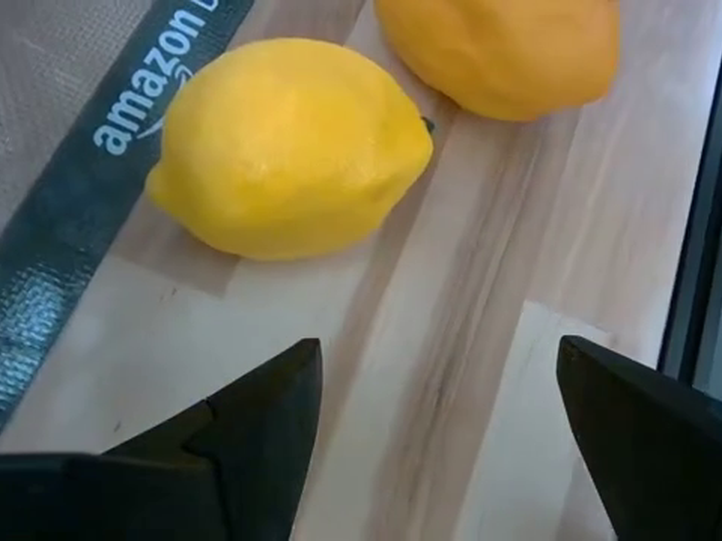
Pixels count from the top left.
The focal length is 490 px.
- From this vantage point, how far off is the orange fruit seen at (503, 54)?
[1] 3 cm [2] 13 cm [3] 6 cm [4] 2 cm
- [2] 13 cm
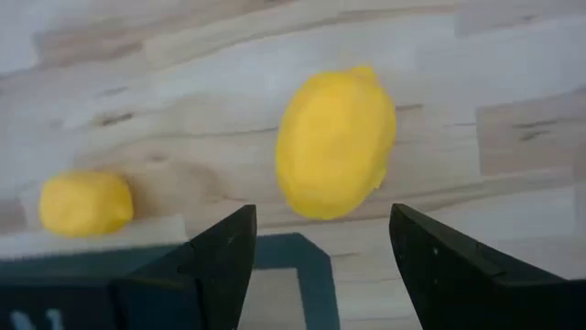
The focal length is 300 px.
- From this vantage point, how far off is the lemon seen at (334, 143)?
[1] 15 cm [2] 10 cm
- [1] 15 cm
